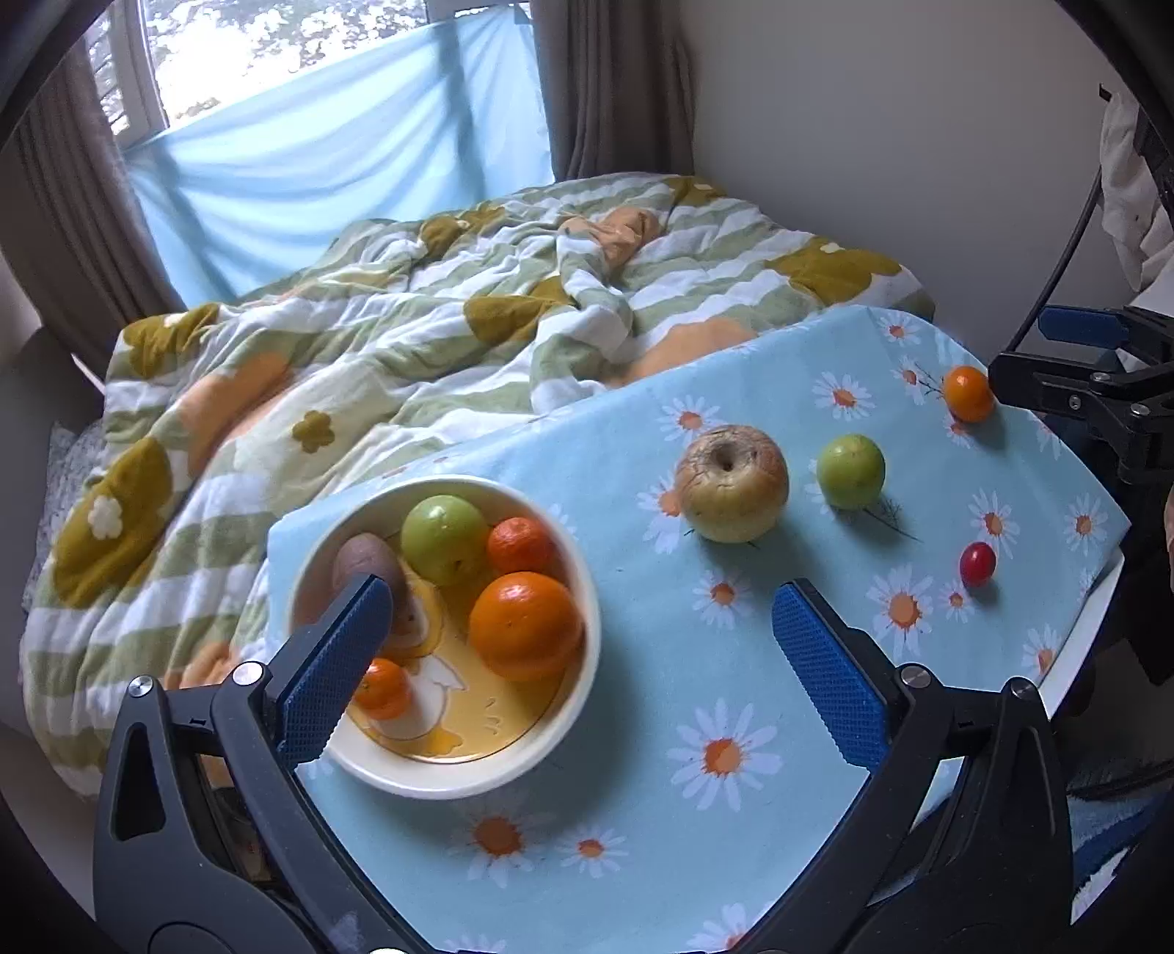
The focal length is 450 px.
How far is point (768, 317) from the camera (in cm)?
67.9
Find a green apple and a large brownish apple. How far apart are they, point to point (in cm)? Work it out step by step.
Green apple: pixel (446, 531), depth ≈ 26.0 cm
Large brownish apple: pixel (731, 481), depth ≈ 25.9 cm
Gap across the image ≈ 17.3 cm
Depth gap = 26.0 - 25.9 = 0.1 cm
Total distance = sqrt(gap across the image^2 + depth gap^2) = sqrt(17.3^2 + 0.1^2) = 17.3 cm
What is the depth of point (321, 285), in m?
0.797
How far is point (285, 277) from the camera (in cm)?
107.0
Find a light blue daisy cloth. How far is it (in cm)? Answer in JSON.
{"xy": [698, 780], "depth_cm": 20.5}
